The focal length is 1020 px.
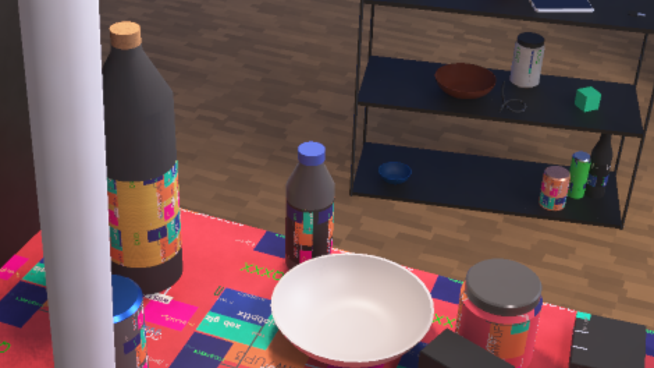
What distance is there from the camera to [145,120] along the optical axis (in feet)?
3.412

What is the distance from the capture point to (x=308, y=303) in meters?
1.144

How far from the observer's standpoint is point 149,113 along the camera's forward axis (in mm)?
1039

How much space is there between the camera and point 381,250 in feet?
8.926

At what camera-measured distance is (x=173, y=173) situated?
3.629 ft

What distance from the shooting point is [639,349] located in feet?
3.533

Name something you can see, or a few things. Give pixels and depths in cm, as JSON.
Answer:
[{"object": "bottle", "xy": [141, 166], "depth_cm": 106.8}, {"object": "bowl", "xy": [352, 310], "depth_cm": 114.9}]

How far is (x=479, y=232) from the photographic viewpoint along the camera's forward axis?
2.801 metres

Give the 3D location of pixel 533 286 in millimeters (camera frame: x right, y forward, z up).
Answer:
(211, 1042, -104)

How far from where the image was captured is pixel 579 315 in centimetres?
111.8
